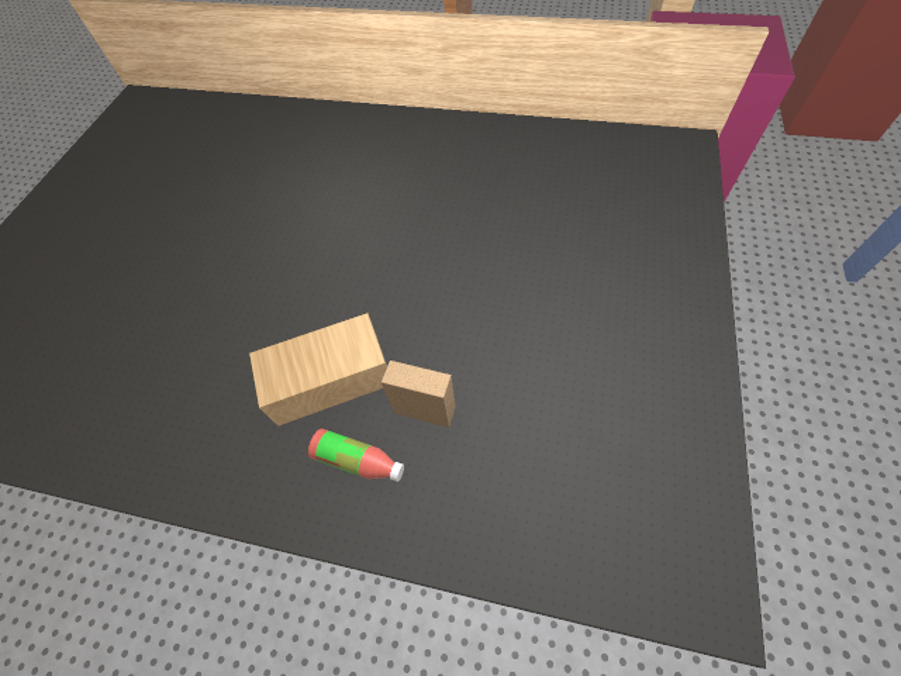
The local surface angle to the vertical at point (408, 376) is 90°.
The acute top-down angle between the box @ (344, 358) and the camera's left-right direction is 21°.
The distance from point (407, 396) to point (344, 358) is 0.146 m.
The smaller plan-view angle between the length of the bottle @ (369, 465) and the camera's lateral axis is 20°.
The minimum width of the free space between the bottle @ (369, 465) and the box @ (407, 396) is 0.077 m.
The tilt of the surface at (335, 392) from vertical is 0°.
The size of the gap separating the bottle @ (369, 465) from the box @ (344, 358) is 0.051 m.
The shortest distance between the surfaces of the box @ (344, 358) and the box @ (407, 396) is 0.026 m.
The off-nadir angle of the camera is 31°.
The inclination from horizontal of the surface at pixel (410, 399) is 90°.
